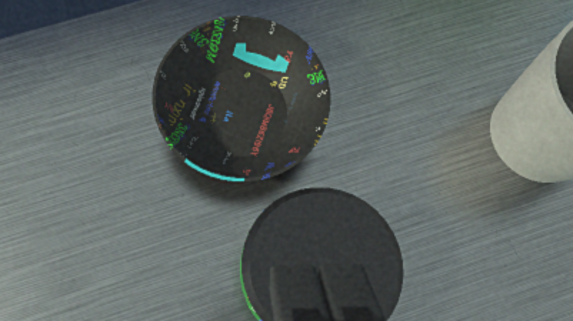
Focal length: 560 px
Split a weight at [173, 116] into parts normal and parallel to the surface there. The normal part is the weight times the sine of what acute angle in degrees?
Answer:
41°.
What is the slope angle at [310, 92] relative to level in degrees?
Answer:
51°.
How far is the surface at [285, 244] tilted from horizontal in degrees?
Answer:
0°.
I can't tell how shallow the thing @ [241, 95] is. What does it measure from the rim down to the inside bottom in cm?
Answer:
2.5 cm.
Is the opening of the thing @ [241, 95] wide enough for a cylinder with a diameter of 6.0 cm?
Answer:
Yes.
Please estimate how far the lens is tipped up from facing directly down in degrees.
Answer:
18°.
